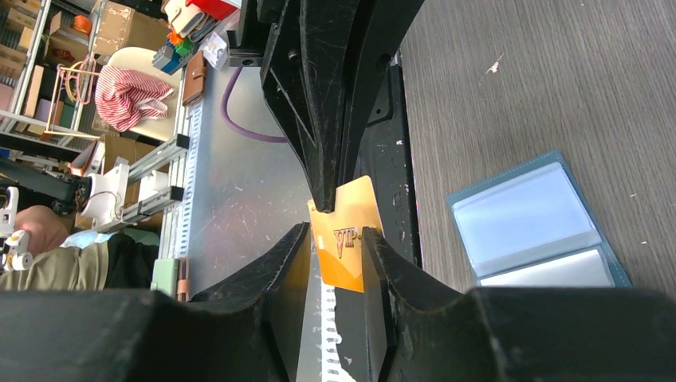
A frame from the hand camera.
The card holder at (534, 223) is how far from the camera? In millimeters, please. About 277 millimeters.
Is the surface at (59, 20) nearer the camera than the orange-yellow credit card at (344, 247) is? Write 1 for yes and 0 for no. 0
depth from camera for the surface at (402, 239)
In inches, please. I'd say 14.4 inches.
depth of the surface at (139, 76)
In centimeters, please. That's 144.1 centimeters.
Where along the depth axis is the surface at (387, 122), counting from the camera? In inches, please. Looks like 16.1 inches.
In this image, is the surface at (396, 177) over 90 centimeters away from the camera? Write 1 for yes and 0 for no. 0
